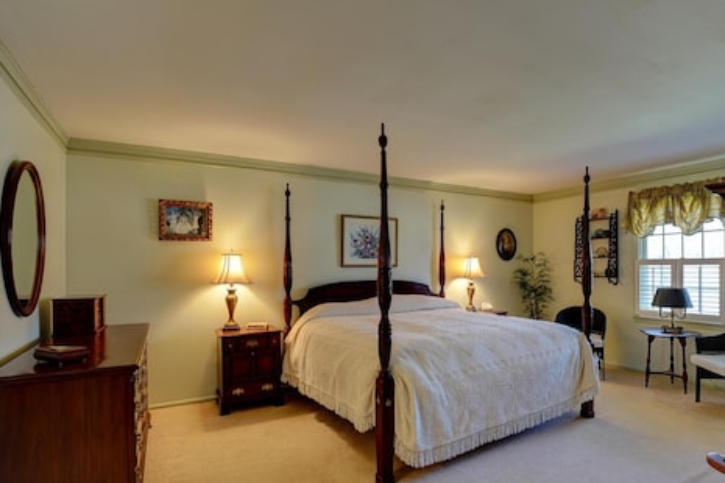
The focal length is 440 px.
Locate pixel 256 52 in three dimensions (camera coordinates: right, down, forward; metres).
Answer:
(-0.54, -0.98, 2.43)

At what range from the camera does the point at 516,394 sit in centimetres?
307

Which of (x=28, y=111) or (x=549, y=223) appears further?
(x=549, y=223)

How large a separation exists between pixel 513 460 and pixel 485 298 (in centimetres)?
344

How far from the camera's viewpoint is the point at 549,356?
332cm

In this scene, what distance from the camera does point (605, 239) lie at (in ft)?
17.7

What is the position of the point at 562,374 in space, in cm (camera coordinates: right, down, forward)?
(165, 110, 337)

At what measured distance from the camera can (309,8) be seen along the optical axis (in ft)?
6.61

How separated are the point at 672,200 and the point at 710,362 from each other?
1.88 m

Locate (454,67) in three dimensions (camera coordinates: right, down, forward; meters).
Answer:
(0.54, -0.99, 2.51)

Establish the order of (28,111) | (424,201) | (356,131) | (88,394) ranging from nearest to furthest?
(88,394) < (28,111) < (356,131) < (424,201)

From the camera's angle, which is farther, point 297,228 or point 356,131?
point 297,228

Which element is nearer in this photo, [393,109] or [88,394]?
[88,394]

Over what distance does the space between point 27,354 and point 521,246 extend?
5798 millimetres

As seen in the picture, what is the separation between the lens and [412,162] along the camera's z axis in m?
4.73

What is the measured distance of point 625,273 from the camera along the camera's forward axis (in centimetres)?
517

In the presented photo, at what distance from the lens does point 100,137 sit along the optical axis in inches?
161

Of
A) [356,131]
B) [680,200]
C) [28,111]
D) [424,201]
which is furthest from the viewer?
[424,201]

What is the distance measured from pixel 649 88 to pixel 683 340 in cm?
295

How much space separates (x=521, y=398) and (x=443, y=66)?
2363mm

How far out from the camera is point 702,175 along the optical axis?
14.5ft

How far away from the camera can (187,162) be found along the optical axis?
446cm

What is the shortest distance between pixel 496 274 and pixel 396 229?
185 cm
